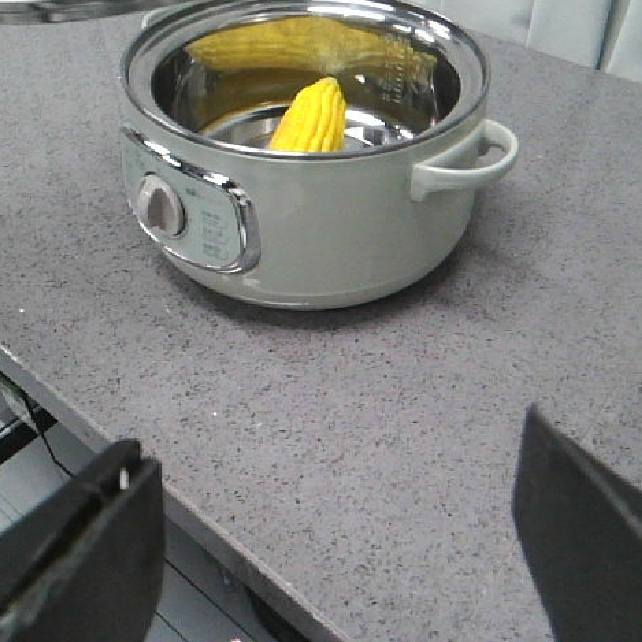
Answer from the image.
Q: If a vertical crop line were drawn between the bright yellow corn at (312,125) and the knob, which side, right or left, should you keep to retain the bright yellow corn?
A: right
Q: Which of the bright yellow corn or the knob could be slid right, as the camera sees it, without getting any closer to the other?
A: the bright yellow corn
